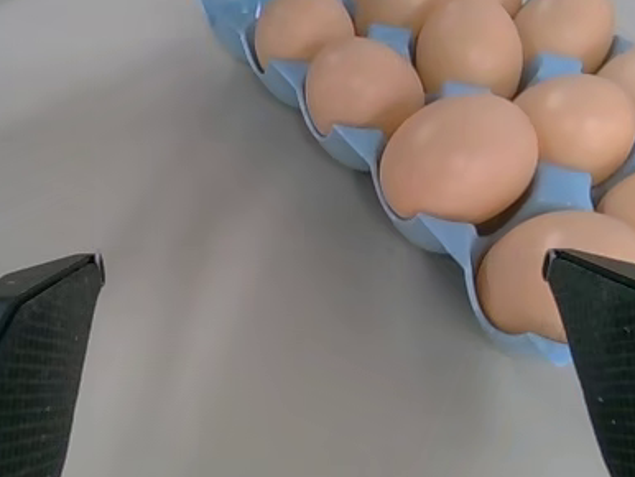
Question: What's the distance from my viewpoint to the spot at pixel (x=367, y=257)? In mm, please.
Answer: Roughly 225mm from the viewpoint.

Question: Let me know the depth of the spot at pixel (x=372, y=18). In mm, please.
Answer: 268mm from the camera.

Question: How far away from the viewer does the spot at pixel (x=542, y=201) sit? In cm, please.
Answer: Maybe 20.4cm.

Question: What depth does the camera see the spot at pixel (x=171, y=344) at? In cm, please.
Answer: I'd estimate 19.5cm.

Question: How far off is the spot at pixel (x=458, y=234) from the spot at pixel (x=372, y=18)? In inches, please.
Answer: It comes to 4.7in.

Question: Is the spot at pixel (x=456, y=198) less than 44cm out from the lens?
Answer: Yes

